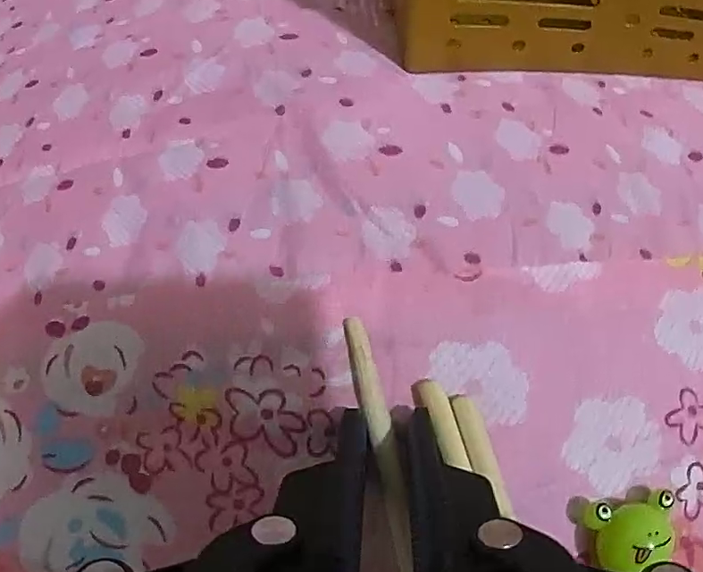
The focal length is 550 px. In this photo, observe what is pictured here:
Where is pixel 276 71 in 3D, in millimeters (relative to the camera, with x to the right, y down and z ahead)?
(-26, -73, 178)

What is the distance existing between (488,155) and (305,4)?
0.325 ft

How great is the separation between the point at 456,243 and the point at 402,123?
45mm

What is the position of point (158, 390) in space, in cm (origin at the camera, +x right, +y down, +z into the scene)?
(-4.8, 2.6, 13.1)

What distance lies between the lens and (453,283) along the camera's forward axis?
141 millimetres

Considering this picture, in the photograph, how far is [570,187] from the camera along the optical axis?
15.3cm

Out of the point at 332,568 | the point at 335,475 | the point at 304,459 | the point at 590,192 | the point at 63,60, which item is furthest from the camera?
the point at 63,60

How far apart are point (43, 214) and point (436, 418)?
0.13 metres

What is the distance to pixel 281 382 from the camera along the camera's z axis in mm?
131

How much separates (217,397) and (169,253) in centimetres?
4.4

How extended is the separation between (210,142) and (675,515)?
16.9 cm

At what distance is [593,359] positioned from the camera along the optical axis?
0.13 meters

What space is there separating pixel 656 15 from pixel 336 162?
12.3 cm

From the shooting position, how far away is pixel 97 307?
0.14 meters

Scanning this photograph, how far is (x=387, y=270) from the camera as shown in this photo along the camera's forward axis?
0.470 feet

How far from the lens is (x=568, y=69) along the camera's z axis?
0.580ft

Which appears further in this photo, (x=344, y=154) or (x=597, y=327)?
(x=344, y=154)

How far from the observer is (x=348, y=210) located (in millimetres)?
151

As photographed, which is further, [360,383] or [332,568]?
[360,383]

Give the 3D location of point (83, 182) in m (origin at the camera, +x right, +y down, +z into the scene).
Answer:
(-0.086, -0.033, 0.161)

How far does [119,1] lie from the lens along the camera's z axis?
0.680 feet

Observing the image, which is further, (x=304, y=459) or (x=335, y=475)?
(x=304, y=459)

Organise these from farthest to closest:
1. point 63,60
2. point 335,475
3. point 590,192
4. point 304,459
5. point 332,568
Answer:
point 63,60
point 590,192
point 304,459
point 335,475
point 332,568
